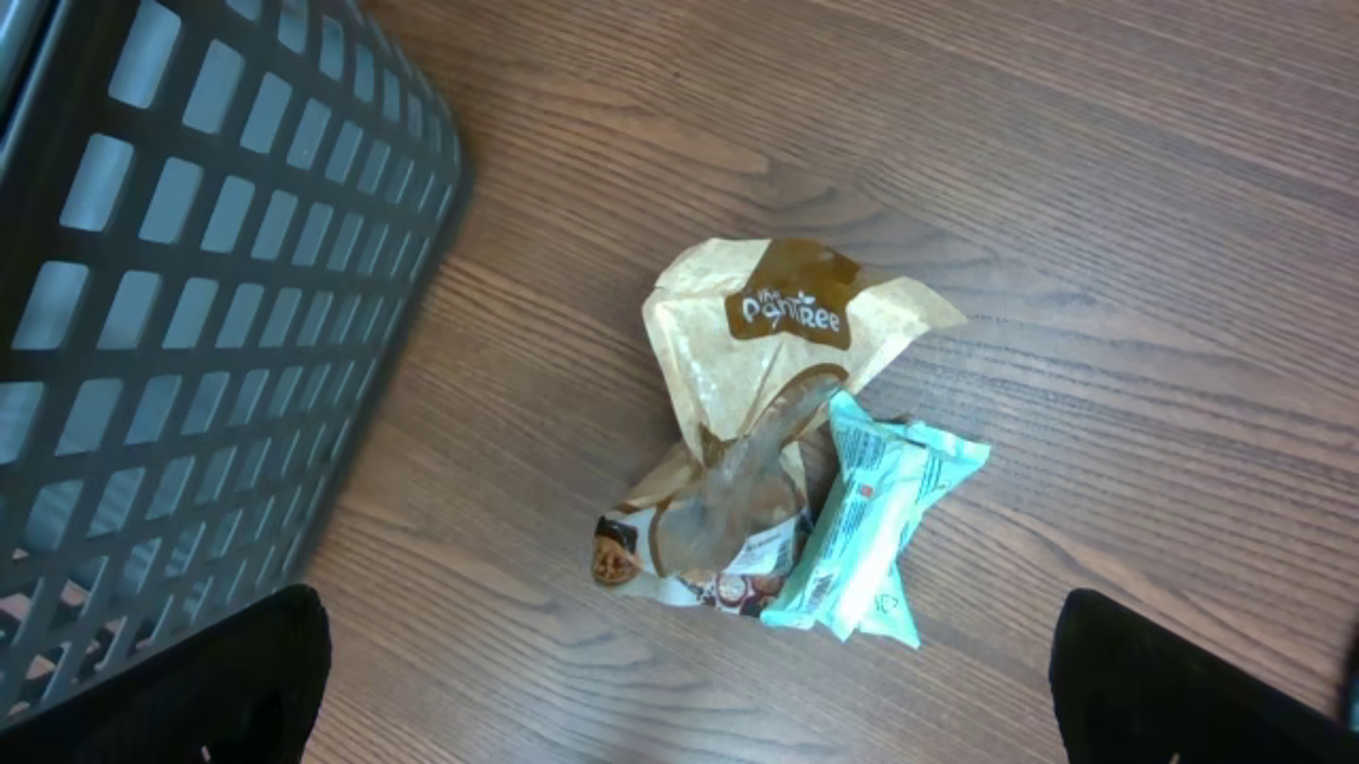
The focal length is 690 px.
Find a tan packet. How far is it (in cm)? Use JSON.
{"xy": [776, 319], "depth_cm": 31.2}
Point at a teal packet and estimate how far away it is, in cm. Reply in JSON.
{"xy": [903, 459], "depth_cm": 33.4}
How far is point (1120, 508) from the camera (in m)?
0.359
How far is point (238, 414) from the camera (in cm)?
27.5
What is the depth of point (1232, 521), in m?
0.351
